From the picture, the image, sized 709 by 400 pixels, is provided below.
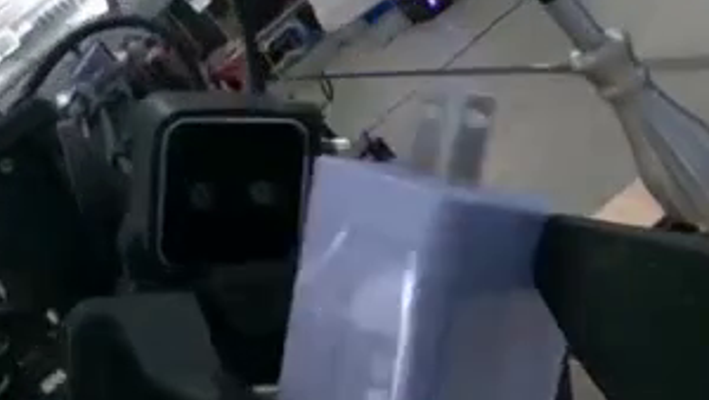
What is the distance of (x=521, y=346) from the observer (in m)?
0.121

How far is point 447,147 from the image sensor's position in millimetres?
137

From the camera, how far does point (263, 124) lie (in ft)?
0.695

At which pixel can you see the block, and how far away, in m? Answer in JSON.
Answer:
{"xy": [421, 342], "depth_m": 0.115}

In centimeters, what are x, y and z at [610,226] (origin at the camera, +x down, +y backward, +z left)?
(0.3, -10.1, -3.0)

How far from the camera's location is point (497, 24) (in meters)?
4.946

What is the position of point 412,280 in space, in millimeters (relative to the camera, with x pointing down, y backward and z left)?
(11, -115, -8)

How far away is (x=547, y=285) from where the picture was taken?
4.56 inches

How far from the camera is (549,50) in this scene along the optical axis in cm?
407.4

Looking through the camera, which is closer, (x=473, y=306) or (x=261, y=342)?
(x=473, y=306)

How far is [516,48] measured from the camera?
4.389m

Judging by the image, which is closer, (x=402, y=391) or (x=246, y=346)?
(x=402, y=391)

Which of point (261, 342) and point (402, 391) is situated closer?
point (402, 391)

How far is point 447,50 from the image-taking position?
5.053 metres

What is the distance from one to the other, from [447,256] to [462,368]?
0.016m

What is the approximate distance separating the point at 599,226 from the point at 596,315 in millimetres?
11
